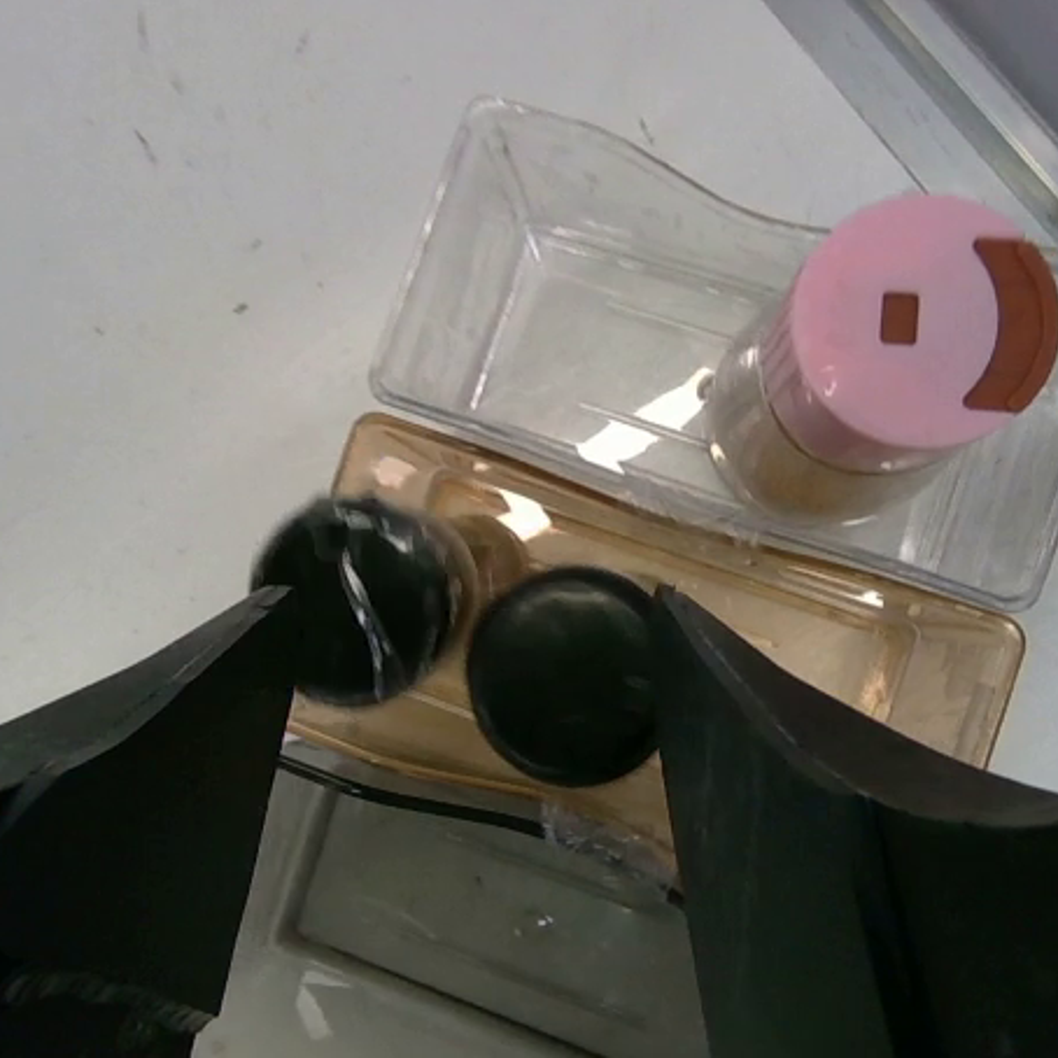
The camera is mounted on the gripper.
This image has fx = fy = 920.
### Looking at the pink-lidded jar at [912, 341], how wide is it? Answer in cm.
4.2 cm

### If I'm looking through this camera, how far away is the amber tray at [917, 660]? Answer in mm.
249 mm

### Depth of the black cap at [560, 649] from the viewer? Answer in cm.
15.4 cm

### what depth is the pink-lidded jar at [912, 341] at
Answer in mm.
159 mm

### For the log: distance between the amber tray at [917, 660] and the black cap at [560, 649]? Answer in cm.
14.1 cm

